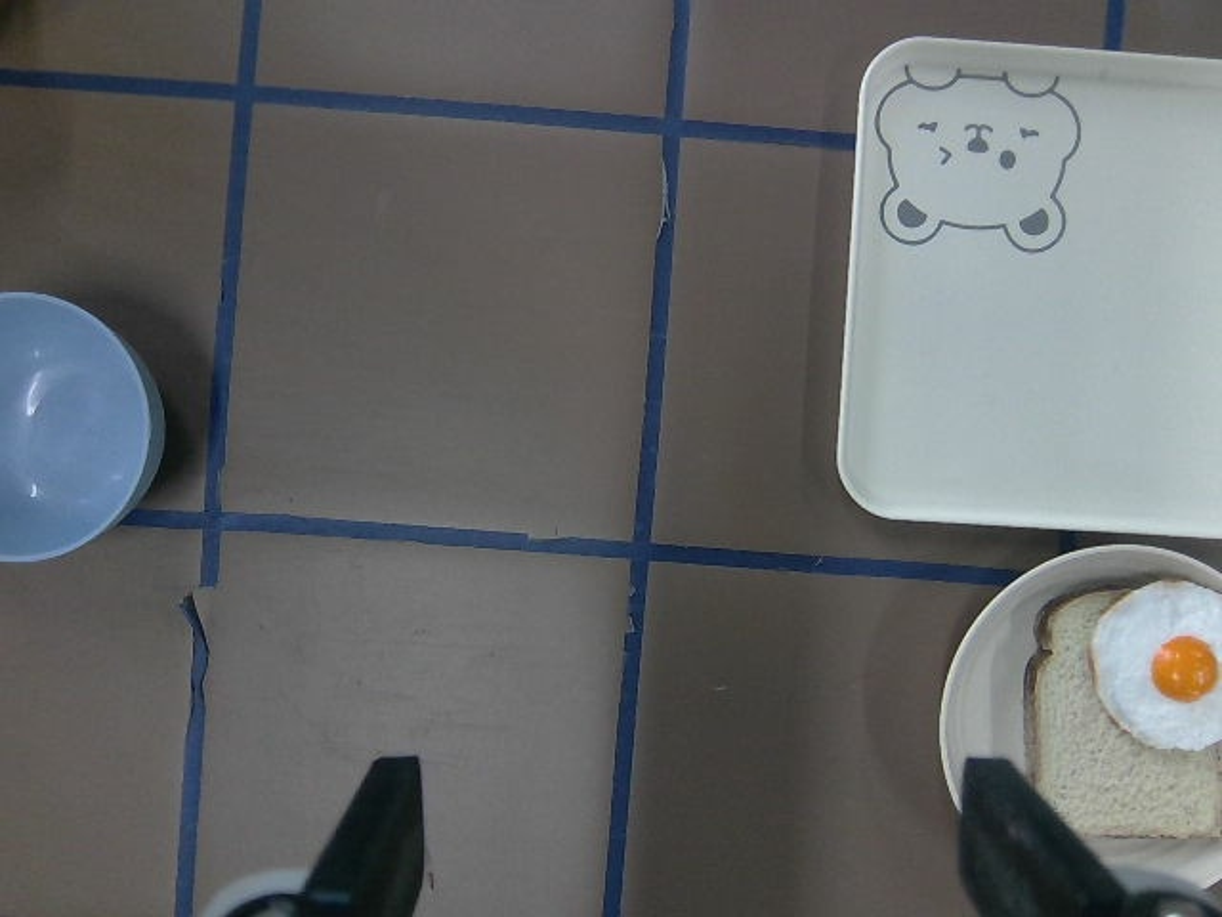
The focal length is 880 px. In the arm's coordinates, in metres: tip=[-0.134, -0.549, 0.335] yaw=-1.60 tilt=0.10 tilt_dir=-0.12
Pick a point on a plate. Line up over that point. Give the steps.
Plate: at (1033, 381)
Spot straight below the gripper: (633, 562)
Error right in the image ≈ 0.226 m
Error up in the image ≈ 0.101 m
Image right, in the arm's axes = (cos(yaw), sin(yaw)) = (cos(-1.60), sin(-1.60)) = (-0.029, -1.000)
Image up, in the arm's axes = (-sin(yaw), cos(yaw)) = (1.000, -0.029)
Move = error right × image right + error up × image up = 0.226 × (-0.029, -1.000) + 0.101 × (1.000, -0.029) = (0.094, -0.229) m
Target = tip + move = (-0.134, -0.549) + (0.094, -0.229) = (-0.040, -0.778) m
Distance to move = √(0.094² + (-0.229)²) = 0.248 m
Lined up before moving (within 0.02 m)? 0.248 ≥ 0.02, so no
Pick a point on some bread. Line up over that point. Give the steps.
Bread: at (1114, 788)
Spot straight below the gripper: (633, 562)
Error right in the image ≈ 0.262 m
Error up in the image ≈ -0.124 m
Image right, in the arm's axes = (cos(yaw), sin(yaw)) = (cos(-1.60), sin(-1.60)) = (-0.029, -1.000)
Image up, in the arm's axes = (-sin(yaw), cos(yaw)) = (1.000, -0.029)
Move = error right × image right + error up × image up = 0.262 × (-0.029, -1.000) + (-0.124) × (1.000, -0.029) = (-0.132, -0.258) m
Target = tip + move = (-0.134, -0.549) + (-0.132, -0.258) = (-0.266, -0.807) m
Distance to move = √((-0.132)² + (-0.258)²) = 0.290 m
Lined up before moving (within 0.02 m)? 0.290 ≥ 0.02, so no
